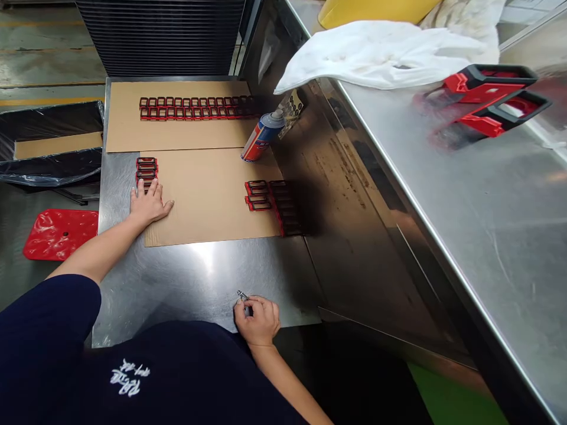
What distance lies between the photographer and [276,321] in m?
0.465

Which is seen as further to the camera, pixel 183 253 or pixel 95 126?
pixel 95 126

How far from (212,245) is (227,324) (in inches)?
9.77

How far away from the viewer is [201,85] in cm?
63.7

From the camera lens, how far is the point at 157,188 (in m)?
0.436

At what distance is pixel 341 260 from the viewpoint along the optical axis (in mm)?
504

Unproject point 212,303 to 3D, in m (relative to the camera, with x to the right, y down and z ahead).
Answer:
(-0.164, 0.306, 0.450)

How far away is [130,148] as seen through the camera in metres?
0.456

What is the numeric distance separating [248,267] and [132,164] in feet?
1.777

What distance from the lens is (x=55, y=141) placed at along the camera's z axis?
57.4cm

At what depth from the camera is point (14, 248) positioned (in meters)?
0.632

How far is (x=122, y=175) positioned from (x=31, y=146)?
0.760 meters

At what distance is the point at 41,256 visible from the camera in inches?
18.36

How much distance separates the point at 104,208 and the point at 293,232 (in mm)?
554

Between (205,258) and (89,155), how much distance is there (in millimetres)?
713

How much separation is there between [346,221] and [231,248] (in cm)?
27.2

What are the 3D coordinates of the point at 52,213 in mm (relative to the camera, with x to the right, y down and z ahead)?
(-1007, 15, 515)

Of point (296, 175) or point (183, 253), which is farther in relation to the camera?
point (296, 175)

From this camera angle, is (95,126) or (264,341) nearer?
(264,341)

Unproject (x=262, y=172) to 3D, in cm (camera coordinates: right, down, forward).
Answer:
(-6.2, -16.9, 63.7)

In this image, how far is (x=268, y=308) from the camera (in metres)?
0.467
